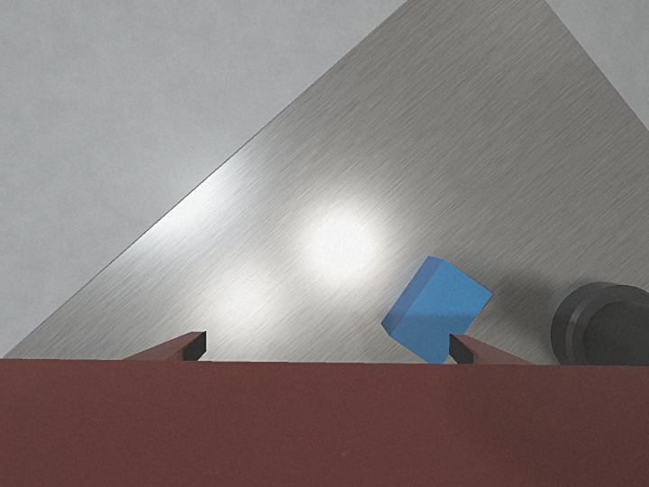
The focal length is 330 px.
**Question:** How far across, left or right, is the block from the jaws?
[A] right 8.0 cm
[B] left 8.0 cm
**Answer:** A

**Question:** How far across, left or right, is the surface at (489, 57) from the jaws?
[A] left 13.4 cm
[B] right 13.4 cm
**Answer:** B

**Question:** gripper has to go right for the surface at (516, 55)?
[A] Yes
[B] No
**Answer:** A

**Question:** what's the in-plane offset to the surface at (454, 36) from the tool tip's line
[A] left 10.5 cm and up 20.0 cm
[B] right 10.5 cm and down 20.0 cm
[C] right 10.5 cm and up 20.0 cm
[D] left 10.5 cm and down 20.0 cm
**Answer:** C

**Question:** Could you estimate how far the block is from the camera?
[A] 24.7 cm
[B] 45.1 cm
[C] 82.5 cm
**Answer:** A

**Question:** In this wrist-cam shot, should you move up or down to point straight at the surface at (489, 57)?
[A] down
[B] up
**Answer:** B

